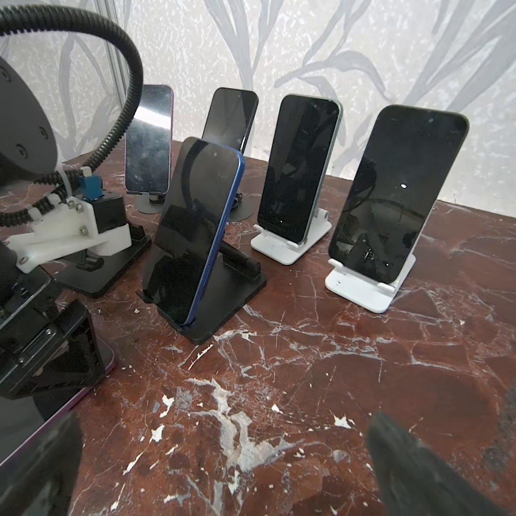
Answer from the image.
Input: Relative to the blue-edged phone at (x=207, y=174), is the gripper on the left side?
A. Yes
B. No
Output: B.
Input: Does forward motion of 60 centimetres put the gripper's fingertips on the near side of the point level with the black phone stand at (x=236, y=280)?
A. No
B. Yes
Output: A.
Input: Which lateral side of the fingertips, as seen in the photo, is the black phone stand at (x=236, y=280) on?
A. right
B. left
Output: A.
Input: In the image, to move the blue-edged phone to the black phone stand at (x=236, y=280), is the direction down or up?
A. down
B. up
Output: A.
Input: Would advancing the gripper 40 centimetres along its pointing direction carry the fingertips beyond the point level with the blue-edged phone?
A. Yes
B. No
Output: A.
